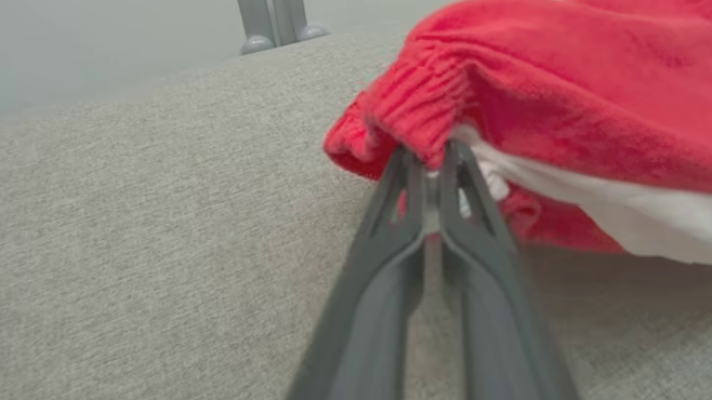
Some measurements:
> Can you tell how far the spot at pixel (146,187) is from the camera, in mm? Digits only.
255
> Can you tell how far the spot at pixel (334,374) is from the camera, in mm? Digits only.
65
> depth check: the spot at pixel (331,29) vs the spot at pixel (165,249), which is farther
spot at pixel (331,29)
